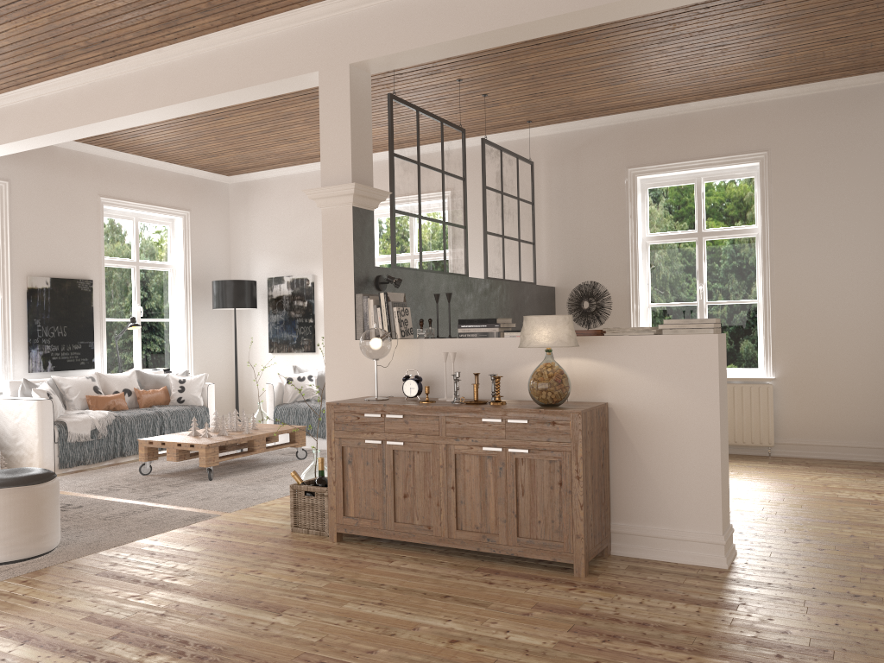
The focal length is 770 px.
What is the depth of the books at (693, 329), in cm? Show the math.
Endpoints: (657, 331), (721, 328)
Actual span ~ 30.9 cm
Apparent span = sqrt((721 - 657)**2 + (331 - 328)**2) = 64 px
Depth = focal length * actual span / apparent span = 770 * 30.9 / 64 = 371.8 cm
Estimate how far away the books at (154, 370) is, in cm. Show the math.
Endpoints: (142, 370), (171, 370)
Actual span ~ 31.5 cm
Apparent span = 171 - 142 = 29 px
Depth = focal length * actual span / apparent span = 770 * 31.5 / 29 = 836.4 cm
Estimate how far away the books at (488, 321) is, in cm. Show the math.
Endpoints: (457, 322), (512, 321)
Actual span ~ 30.1 cm
Apparent span = sqrt((512 - 457)**2 + (322 - 321)**2) = 55 px
Depth = focal length * actual span / apparent span = 770 * 30.1 / 55 = 421.4 cm
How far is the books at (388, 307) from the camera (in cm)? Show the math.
Endpoints: (390, 292), (397, 338)
Actual span ~ 27.6 cm
Apparent span = sqrt((397 - 390)**2 + (338 - 292)**2) = 47 px
Depth = focal length * actual span / apparent span = 770 * 27.6 / 47 = 452.2 cm
